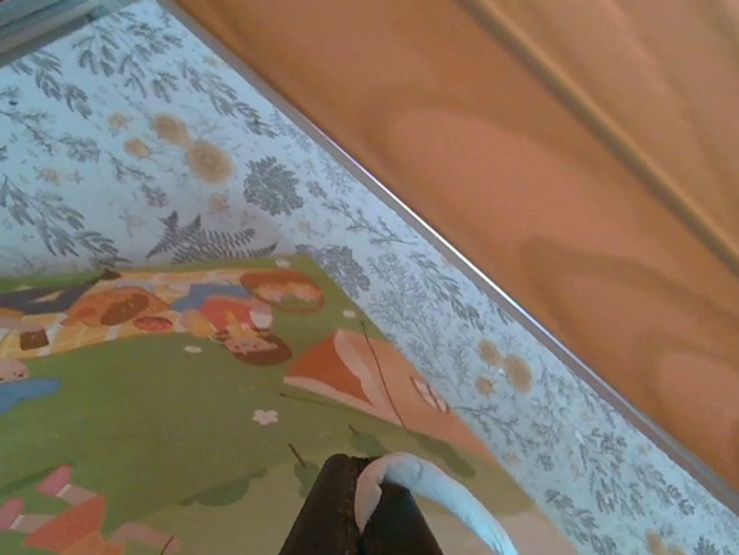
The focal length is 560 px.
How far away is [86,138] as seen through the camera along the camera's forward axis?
1.333ft

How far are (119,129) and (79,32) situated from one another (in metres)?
0.097

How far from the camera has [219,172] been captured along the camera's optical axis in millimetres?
464

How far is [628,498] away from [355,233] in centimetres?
38.8

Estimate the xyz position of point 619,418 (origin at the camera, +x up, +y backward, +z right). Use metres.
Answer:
(-0.157, -0.630, 0.279)

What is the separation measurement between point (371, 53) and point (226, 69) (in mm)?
137

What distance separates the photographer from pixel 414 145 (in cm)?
56.7

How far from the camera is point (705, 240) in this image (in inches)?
20.86

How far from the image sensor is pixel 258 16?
53.6 cm

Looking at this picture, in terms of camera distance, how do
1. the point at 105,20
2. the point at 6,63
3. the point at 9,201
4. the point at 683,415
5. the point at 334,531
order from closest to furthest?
the point at 334,531 → the point at 9,201 → the point at 6,63 → the point at 105,20 → the point at 683,415

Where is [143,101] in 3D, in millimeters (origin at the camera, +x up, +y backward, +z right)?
(144, -452, -185)

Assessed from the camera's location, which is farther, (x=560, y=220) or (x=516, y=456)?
(x=560, y=220)

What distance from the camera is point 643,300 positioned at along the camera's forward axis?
1.944 feet

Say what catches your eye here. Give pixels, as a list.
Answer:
- green printed panel [103,420]

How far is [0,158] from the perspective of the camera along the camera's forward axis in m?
0.363

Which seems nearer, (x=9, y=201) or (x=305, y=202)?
(x=9, y=201)

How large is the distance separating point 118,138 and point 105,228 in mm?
83

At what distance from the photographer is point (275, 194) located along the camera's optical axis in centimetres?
48.8
